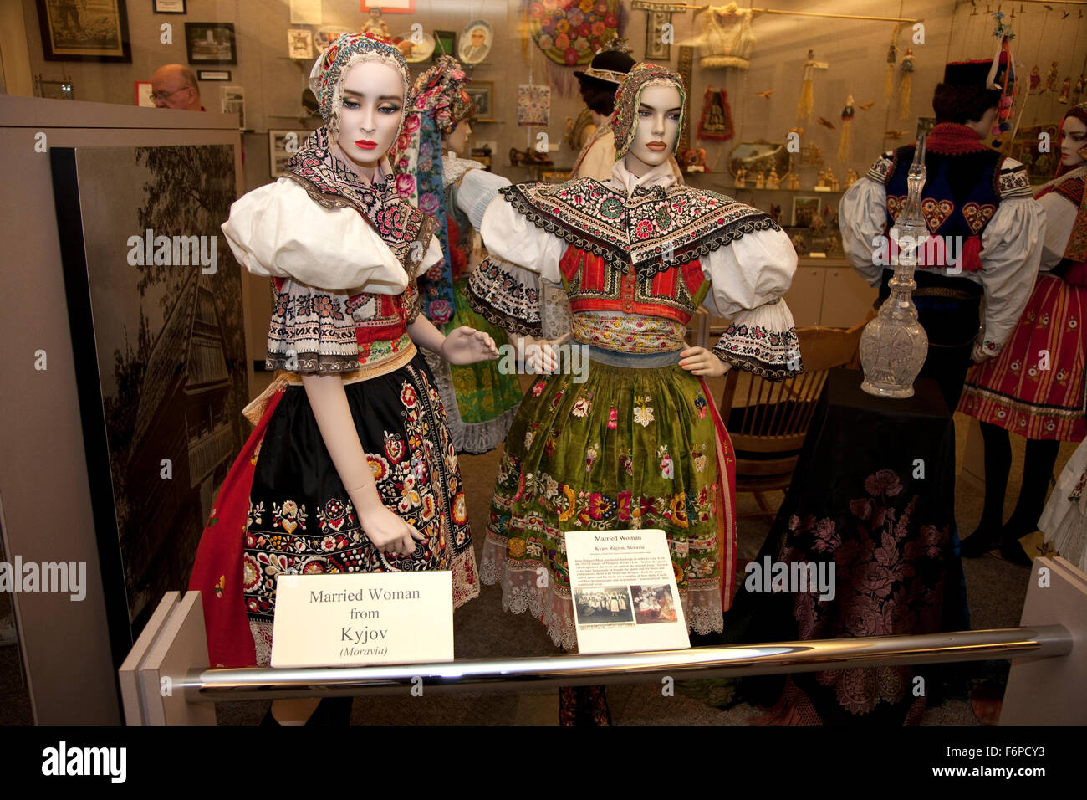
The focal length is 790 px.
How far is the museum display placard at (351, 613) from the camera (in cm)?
99.8
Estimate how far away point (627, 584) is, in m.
1.060
